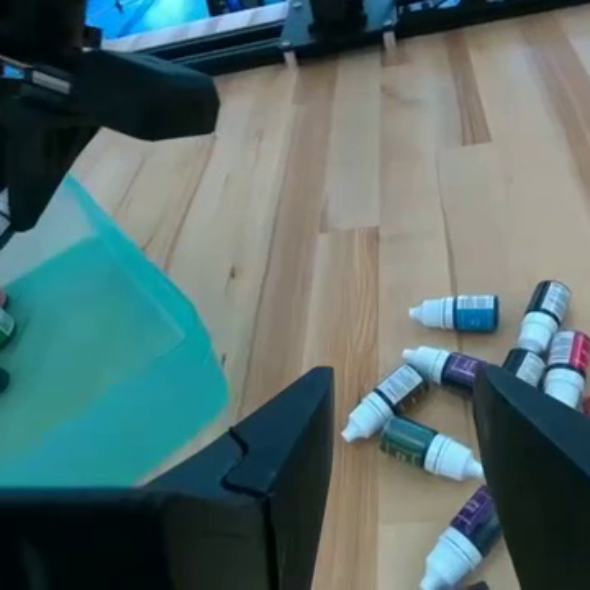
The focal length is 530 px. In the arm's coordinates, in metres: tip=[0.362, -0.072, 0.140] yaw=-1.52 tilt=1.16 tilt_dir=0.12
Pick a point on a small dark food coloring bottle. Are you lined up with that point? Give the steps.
Small dark food coloring bottle: pixel (400, 390)
Going straight down, the gripper lands: below the picture
Error right in the picture ≈ -0.010 m
Error up in the picture ≈ 0.090 m
Picture right, in the arm's axes = (cos(yaw), sin(yaw)) = (cos(-1.52), sin(-1.52)) = (0.051, -0.999)
Picture up, in the arm's axes = (-sin(yaw), cos(yaw)) = (0.999, 0.051)
Move = error right * picture right + error up * picture up = -0.010 * (0.051, -0.999) + 0.090 * (0.999, 0.051) = (0.089, 0.015) m
New position = tip + move = (0.362, -0.072) + (0.089, 0.015) = (0.451, -0.057) m
Distance to move = sqrt(0.089^2 + 0.015^2) = 0.090 m
Lined up (within 0.02 m)? 0.090 >= 0.02, so no
